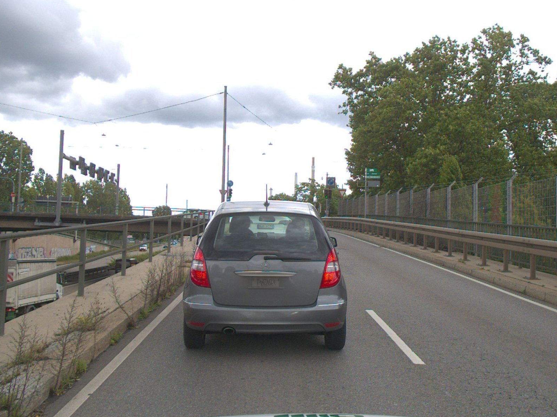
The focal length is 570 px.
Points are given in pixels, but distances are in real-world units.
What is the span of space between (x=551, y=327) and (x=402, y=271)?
20.3 ft

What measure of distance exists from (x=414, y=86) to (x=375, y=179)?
7.47m

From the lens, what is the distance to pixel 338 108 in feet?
143

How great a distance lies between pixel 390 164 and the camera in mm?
37650

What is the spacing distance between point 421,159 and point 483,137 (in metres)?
4.13

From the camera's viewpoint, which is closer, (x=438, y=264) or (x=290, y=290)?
(x=290, y=290)

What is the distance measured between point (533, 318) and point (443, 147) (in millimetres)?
24389

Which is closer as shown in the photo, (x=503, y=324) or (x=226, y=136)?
(x=503, y=324)

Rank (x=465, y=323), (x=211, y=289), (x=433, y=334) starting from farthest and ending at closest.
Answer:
(x=465, y=323) → (x=433, y=334) → (x=211, y=289)

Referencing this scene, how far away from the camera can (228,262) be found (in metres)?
5.74

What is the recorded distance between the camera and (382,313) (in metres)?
8.30

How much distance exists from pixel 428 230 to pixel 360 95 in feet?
92.2

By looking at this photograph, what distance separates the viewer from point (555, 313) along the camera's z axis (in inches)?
337

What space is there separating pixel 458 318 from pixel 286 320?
3522 mm

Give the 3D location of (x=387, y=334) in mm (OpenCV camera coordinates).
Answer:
(1342, 1484, 6988)

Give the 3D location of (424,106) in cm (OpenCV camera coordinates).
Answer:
(1116, -747, 4310)

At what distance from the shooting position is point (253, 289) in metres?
5.75

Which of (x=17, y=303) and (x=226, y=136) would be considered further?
(x=226, y=136)

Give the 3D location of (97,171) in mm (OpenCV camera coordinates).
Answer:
(-21509, -4247, 67655)

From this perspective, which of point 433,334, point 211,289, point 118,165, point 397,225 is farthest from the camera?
point 118,165

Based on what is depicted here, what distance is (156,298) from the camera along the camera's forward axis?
8.50 meters

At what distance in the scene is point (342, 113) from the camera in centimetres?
4402

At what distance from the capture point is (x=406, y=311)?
8.66 metres
